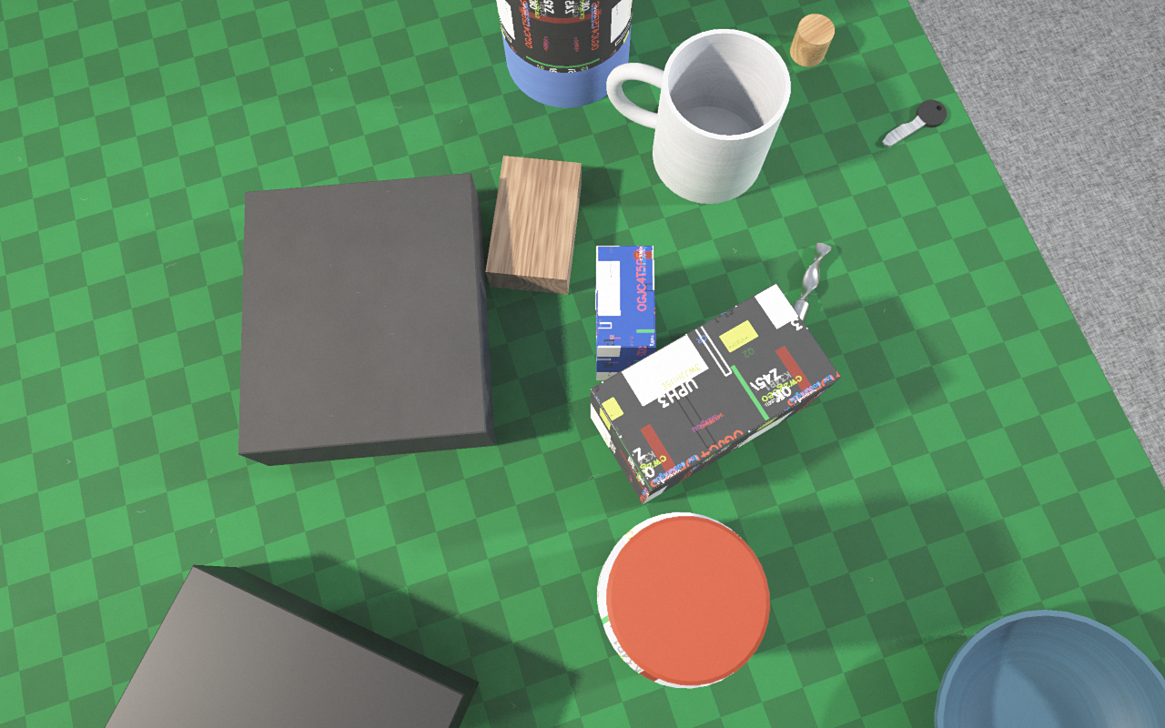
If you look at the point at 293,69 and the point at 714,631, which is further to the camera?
the point at 293,69

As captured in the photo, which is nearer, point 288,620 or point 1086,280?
point 288,620

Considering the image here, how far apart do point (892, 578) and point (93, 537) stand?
0.48 meters

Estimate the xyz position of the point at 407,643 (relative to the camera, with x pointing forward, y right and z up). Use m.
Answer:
(0.470, -0.102, -0.163)

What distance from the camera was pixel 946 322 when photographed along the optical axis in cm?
51.9

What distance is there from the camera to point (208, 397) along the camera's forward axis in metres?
0.51

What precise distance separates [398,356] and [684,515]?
19.8 centimetres

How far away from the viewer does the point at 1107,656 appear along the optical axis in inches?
17.47

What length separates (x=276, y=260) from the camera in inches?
19.09

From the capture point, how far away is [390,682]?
16.18 inches

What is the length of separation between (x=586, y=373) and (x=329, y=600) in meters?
0.21

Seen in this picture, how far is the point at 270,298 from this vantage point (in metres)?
0.48

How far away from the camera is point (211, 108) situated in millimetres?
566

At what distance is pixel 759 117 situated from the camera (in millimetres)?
535

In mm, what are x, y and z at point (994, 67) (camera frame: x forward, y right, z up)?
(1584, 812, 584)

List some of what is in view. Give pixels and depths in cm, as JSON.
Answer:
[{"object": "box", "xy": [623, 308], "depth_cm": 44.6}, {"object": "jar", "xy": [683, 600], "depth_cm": 34.1}]

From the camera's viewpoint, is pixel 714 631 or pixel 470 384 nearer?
pixel 714 631
